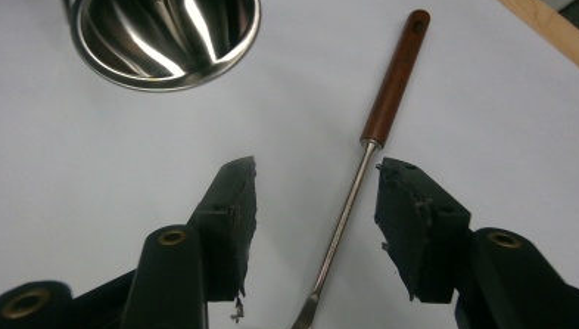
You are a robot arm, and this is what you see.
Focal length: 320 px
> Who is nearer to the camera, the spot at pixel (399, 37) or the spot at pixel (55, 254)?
the spot at pixel (55, 254)
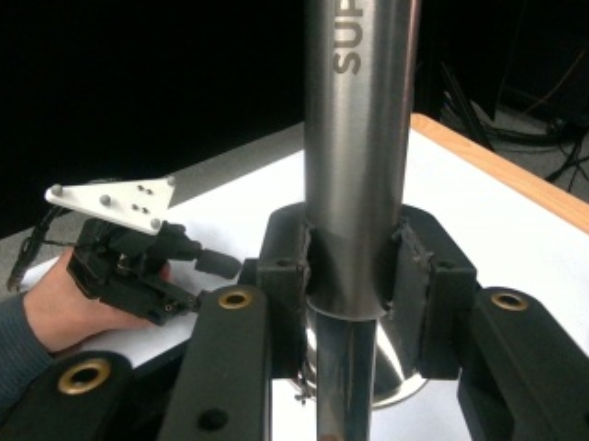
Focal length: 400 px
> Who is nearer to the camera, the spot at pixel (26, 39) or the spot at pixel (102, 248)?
the spot at pixel (102, 248)
